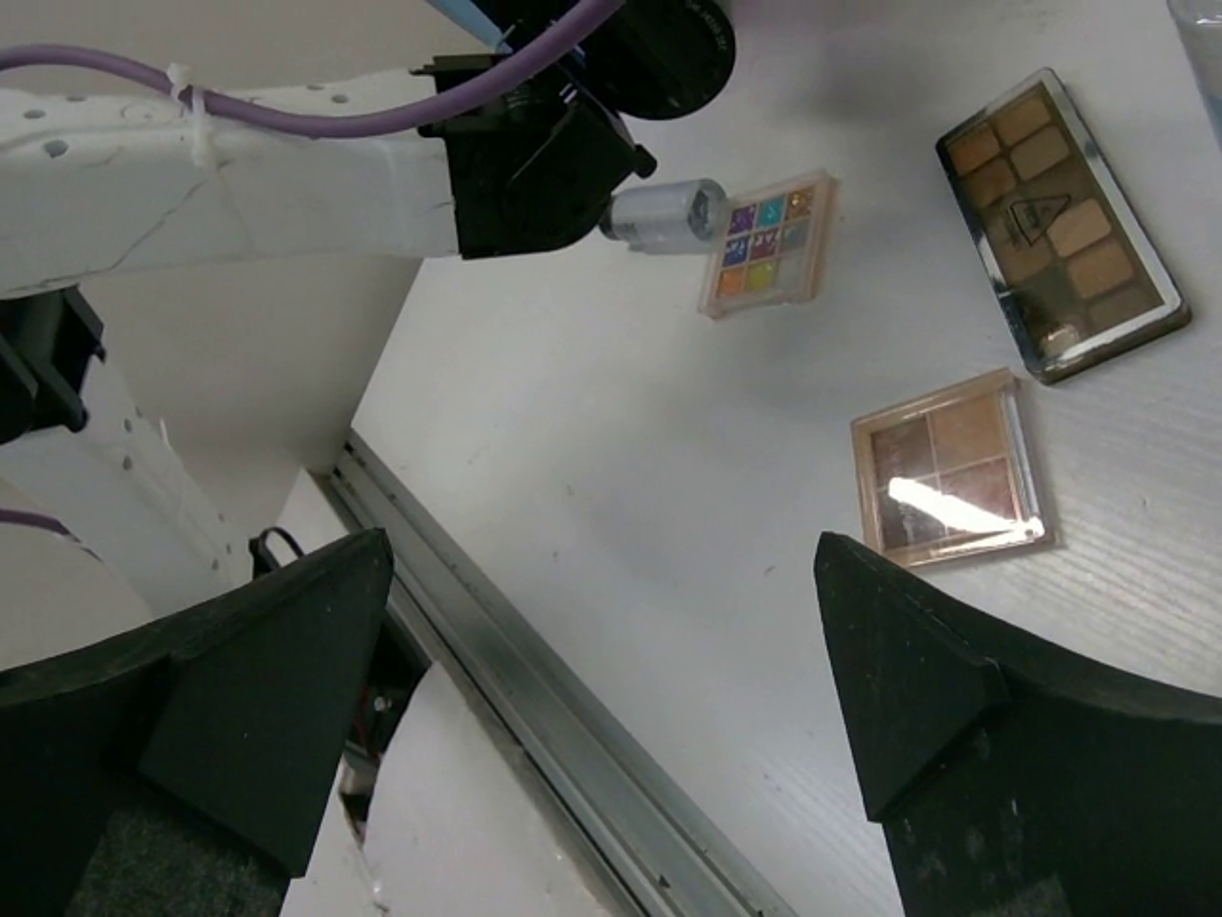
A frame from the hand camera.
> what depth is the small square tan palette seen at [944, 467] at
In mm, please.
292 mm from the camera.
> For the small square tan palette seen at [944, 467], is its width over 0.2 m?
No
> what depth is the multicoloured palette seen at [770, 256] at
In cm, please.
That's 39.8 cm.
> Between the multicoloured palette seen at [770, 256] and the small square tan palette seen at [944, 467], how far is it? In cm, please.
Somewhere around 16.0 cm.
